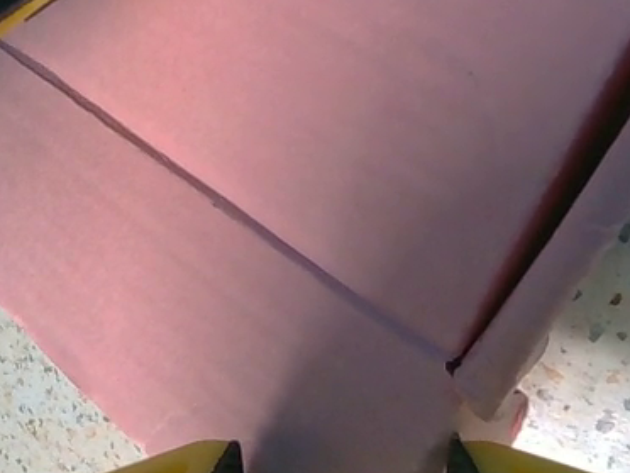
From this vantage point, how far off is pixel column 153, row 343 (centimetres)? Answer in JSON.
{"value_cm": 11.2}
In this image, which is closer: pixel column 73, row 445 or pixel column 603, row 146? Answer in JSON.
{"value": "pixel column 603, row 146"}
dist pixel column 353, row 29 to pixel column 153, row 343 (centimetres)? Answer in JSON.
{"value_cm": 6.0}
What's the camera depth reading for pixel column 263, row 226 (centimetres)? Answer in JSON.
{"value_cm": 9.8}
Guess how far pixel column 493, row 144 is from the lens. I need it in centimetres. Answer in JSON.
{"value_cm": 8.2}
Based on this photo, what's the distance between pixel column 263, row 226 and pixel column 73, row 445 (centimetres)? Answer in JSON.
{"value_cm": 13.9}
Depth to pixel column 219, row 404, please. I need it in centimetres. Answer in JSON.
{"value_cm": 10.7}
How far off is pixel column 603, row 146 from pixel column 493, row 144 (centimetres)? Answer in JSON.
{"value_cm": 1.3}
